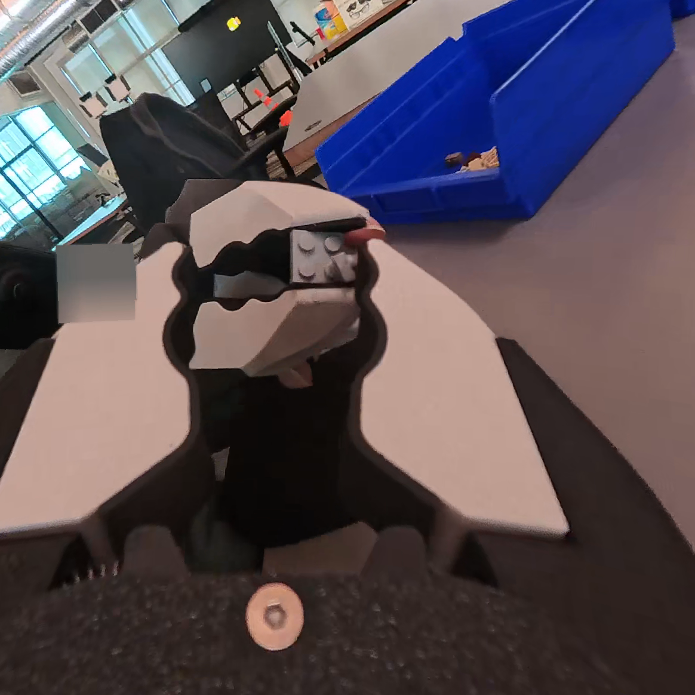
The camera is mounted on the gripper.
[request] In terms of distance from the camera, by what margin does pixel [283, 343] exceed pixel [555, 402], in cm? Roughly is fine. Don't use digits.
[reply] Six centimetres
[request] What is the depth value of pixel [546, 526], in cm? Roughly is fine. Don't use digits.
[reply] Seven centimetres
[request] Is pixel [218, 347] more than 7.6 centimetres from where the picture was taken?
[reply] Yes
